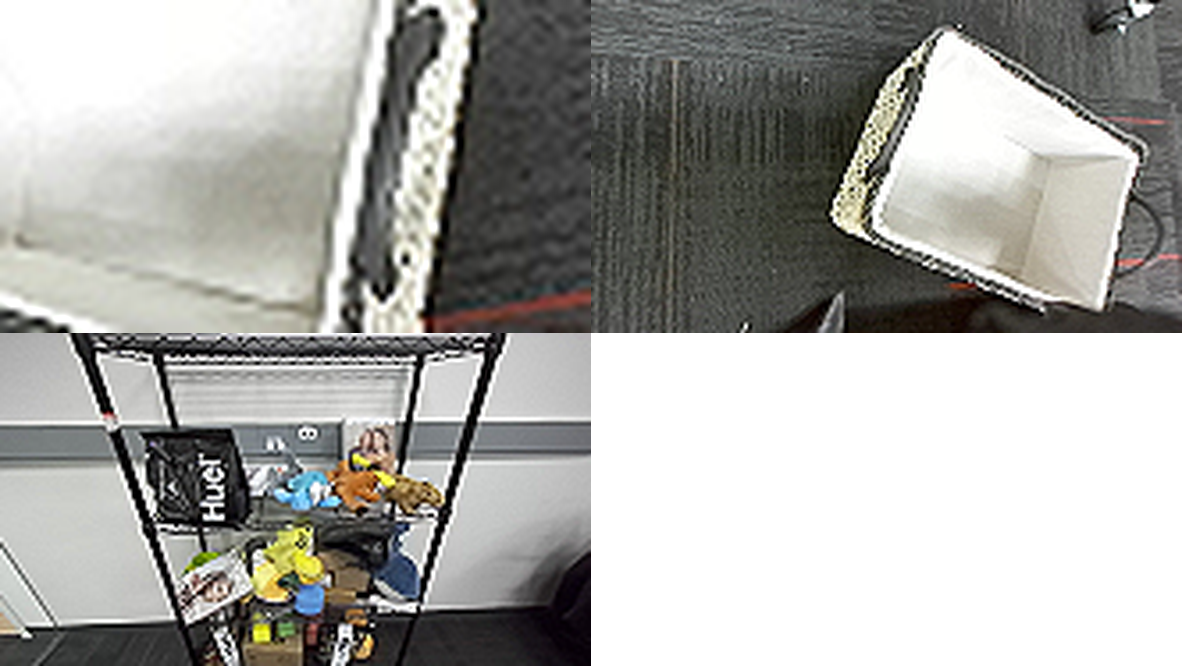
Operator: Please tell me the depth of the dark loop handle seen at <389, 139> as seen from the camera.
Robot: 31.0cm.
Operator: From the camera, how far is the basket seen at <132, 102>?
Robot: 58.1cm.
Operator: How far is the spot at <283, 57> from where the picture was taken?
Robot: 52.6cm.
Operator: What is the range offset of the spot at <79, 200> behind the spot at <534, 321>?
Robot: 13.0cm.
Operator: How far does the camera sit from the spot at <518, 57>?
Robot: 48.4cm.
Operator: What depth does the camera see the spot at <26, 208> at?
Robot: 61.6cm.
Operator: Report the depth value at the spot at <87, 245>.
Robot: 58.6cm.
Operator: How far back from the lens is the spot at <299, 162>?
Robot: 51.4cm.
